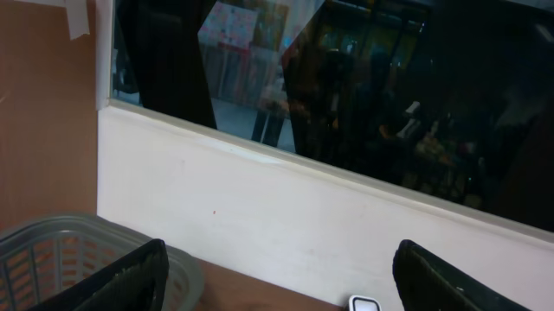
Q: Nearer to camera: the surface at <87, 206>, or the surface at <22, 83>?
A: the surface at <22, 83>
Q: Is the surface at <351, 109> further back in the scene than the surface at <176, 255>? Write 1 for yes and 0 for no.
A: 1
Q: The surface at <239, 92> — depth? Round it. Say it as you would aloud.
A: sixty-seven centimetres
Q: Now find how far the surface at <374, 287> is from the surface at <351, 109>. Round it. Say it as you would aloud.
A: forty-seven centimetres
